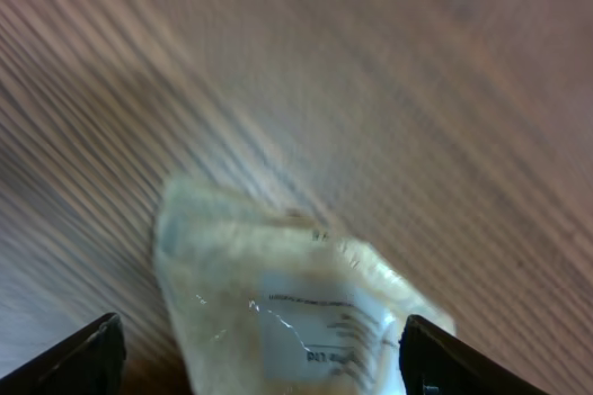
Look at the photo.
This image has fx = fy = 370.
Q1. Relative to the hand, does the packet fall on the left or right?
A1. Right

Q2. What's the camera's distance to the packet? A rough figure will do.
A2. 168 mm

